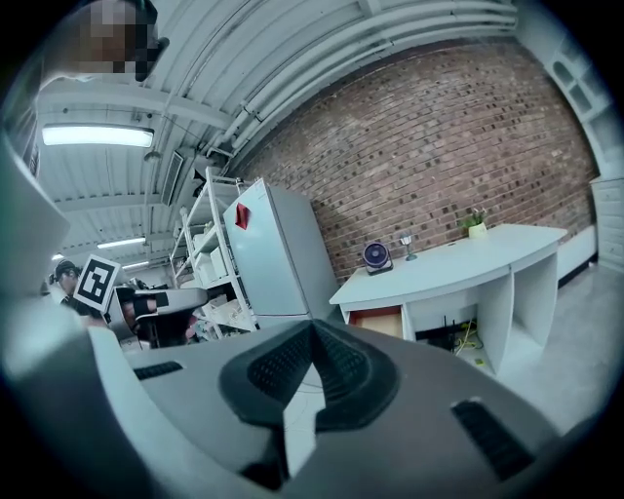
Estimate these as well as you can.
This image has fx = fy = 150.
How far is the spot at x=334, y=306 from where the picture was taken? I need it in centimetres.
=> 109.1
If I'm looking through this camera, how far away is the open drawer? I need it in centimetres.
=> 69.3
